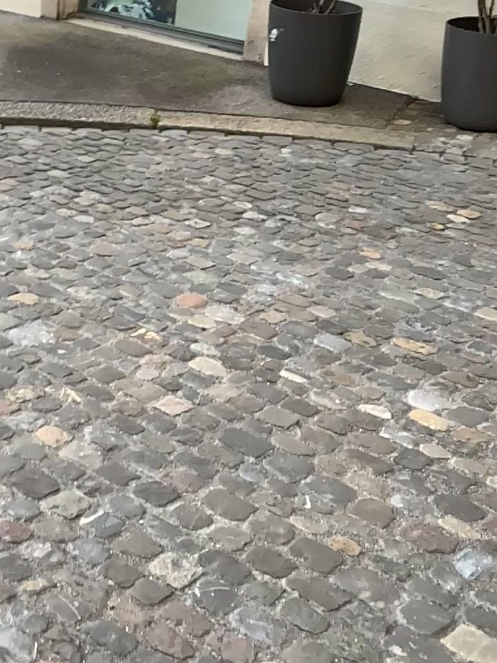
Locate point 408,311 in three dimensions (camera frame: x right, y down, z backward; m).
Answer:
(0.54, -0.07, -3.70)

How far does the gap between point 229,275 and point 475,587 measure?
5.71 ft

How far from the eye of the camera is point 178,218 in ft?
14.3

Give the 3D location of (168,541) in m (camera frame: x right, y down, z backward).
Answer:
(-0.18, 0.46, -2.42)

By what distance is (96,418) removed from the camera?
2.86m

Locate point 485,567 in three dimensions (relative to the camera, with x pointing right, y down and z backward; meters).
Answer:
(0.52, 0.51, -2.44)

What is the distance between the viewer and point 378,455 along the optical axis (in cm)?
283

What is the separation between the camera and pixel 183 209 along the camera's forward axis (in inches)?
176

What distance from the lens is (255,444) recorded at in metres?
2.83

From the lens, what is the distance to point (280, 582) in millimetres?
2332

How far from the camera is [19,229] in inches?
162

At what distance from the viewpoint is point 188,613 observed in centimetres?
222

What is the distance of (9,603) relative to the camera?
218 cm
